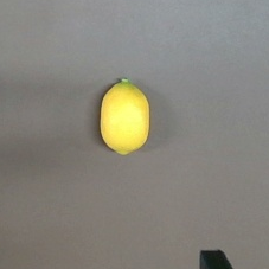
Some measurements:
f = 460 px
Prompt: Verify: width of the lemon located at column 126, row 118 > 2.7cm? Return a boolean.
Response: true

Prompt: The lemon located at column 126, row 118 — how long is it? (Unit: centimetres) No need to be exact.
Response: 9

